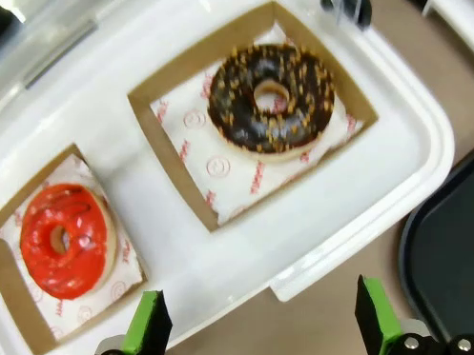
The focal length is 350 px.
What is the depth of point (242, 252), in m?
0.26
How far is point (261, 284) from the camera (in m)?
0.24
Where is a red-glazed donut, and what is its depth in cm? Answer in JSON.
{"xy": [68, 234], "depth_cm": 24.7}
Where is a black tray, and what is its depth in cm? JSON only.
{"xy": [468, 242], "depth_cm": 22.9}
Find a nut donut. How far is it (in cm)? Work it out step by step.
Position in the image: (286, 70)
Endpoints: (217, 72), (327, 126)
Size in the image = √((327 − 217)² + (126 − 72)²) = 123 px
True size ≈ 8.8 cm
Distance = focal length × true size / size in the image = 350 × 8.8 / 123 = 25.0 cm
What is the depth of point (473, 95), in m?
0.24
